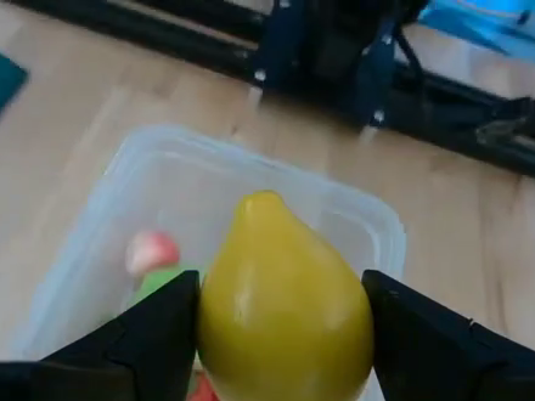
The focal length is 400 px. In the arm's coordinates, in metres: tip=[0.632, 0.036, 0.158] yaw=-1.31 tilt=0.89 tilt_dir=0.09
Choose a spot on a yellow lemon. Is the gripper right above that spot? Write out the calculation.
Yellow lemon: pixel (279, 328)
Where the gripper would land: (283, 291)
Gap right in the picture ≈ -0.008 m
Gap up in the picture ≈ -0.017 m
Picture right, in the arm's axes = (cos(yaw), sin(yaw)) = (cos(-1.31), sin(-1.31)) = (0.258, -0.966)
Picture up, in the arm's axes = (-sin(yaw), cos(yaw)) = (0.966, 0.258)
Move = gap right × picture right + gap up × picture up = -0.008 × (0.258, -0.966) + (-0.017) × (0.966, 0.258) = (-0.018, 0.003) m
Target = tip + move = (0.632, 0.036) + (-0.018, 0.003) = (0.614, 0.039) m
Length of the move = √((-0.018)² + 0.003²) = 0.018 m
Lined up (within 0.02 m)? 0.018 < 0.02, so yes
